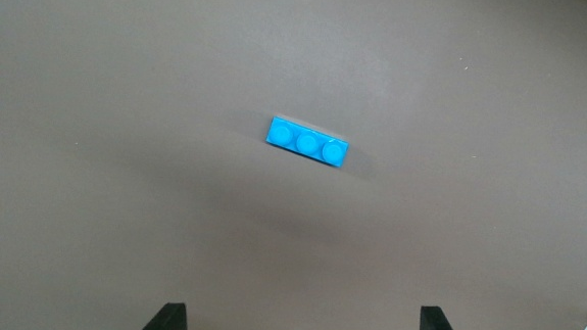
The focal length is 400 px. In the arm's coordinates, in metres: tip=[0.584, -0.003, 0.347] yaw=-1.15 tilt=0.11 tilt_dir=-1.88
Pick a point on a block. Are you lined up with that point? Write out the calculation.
Block: at (289, 136)
Spot straight below the gripper: (300, 169)
Error right in the picture ≈ -0.011 m
Error up in the picture ≈ 0.048 m
Picture right, in the arm's axes = (cos(yaw), sin(yaw)) = (cos(-1.15), sin(-1.15)) = (0.408, -0.913)
Picture up, in the arm's axes = (-sin(yaw), cos(yaw)) = (0.913, 0.408)
Move = error right × picture right + error up × picture up = -0.011 × (0.408, -0.913) + 0.048 × (0.913, 0.408) = (0.039, 0.030) m
Goal = tip + move = (0.584, -0.003) + (0.039, 0.030) = (0.623, 0.027) m
Length of the move = √(0.039² + 0.030²) = 0.049 m
Lined up (within 0.02 m)? 0.049 ≥ 0.02, so no
